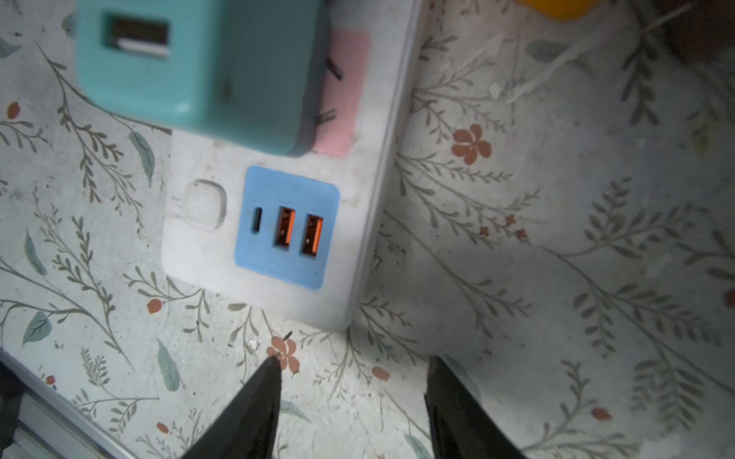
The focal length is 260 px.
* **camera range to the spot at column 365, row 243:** 8 centimetres
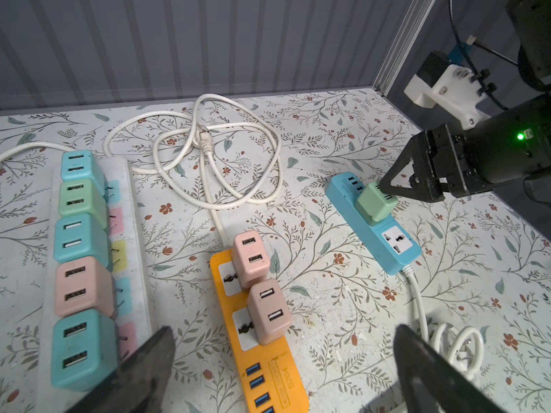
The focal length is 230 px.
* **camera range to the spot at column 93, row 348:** 16 centimetres
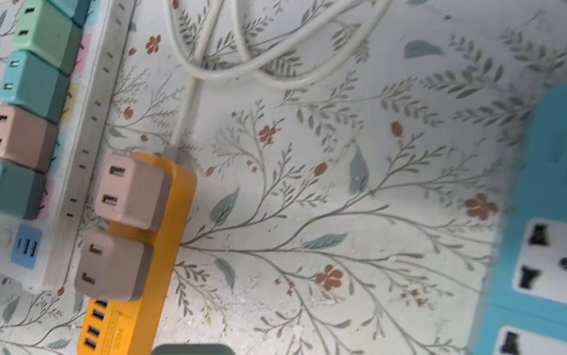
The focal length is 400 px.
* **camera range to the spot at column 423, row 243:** 26 centimetres
